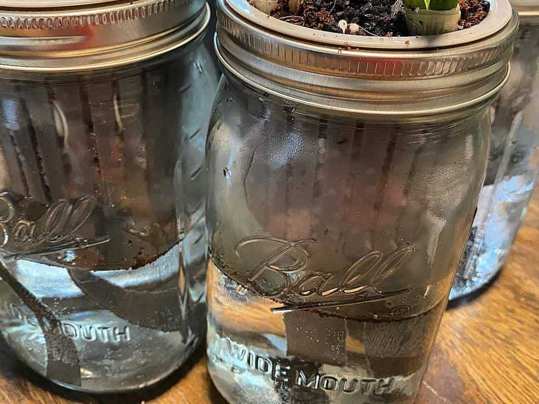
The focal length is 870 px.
Please tell me the depth of the silver metal lid at [365, 58] as seen from the camera. I need it in centimeters. Leave out the unit.

26.6

